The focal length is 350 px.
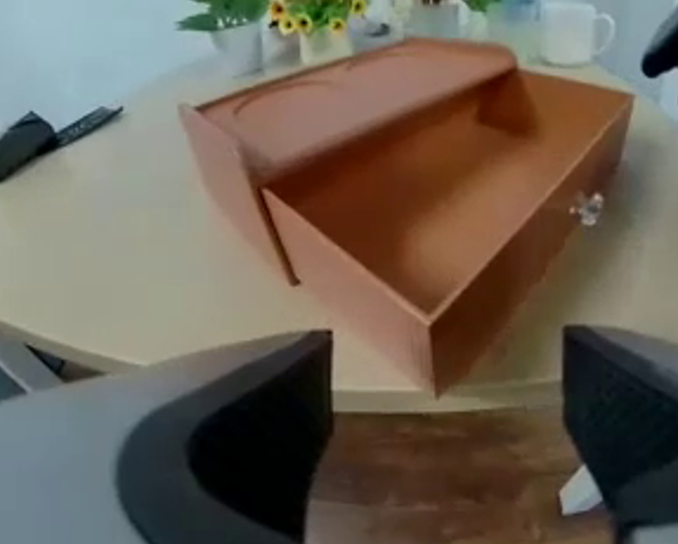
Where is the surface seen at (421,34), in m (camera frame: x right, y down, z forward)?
(0.115, -0.377, 0.476)

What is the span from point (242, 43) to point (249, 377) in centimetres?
72.9

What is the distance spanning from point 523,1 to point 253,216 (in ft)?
1.68

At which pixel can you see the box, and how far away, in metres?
[405,190], 0.258 metres

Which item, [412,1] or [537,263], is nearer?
[537,263]

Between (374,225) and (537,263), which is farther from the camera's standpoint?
(374,225)

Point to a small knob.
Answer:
[589,204]

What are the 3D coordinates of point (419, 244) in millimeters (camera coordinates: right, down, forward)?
(50, -16, 223)

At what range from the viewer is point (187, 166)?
390mm

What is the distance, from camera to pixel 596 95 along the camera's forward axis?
0.668 feet

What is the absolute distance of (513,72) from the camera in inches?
9.82

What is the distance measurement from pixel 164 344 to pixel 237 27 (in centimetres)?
62.7

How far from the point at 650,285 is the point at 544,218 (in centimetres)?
8.5

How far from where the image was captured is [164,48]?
1.10 m

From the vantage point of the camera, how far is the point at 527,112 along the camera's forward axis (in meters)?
0.26

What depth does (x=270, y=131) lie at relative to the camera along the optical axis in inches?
8.79

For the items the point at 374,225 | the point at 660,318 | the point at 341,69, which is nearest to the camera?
the point at 660,318

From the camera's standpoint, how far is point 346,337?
0.642 feet

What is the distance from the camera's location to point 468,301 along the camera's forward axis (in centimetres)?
13.0
